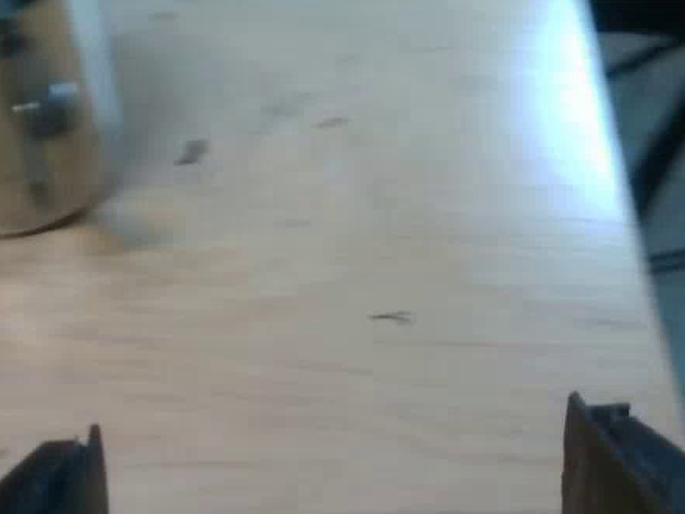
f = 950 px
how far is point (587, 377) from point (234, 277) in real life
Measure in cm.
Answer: Straight line: 12.3 centimetres.
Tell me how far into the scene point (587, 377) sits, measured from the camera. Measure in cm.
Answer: I'd say 31.3 centimetres.
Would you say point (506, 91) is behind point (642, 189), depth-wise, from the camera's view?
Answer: no
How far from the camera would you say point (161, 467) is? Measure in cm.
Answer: It's about 28.7 centimetres away.
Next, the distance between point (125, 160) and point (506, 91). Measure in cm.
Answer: It comes to 15.4 centimetres.
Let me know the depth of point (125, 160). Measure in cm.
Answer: 36.0 centimetres from the camera.
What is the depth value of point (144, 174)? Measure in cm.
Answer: It's 35.7 centimetres away.
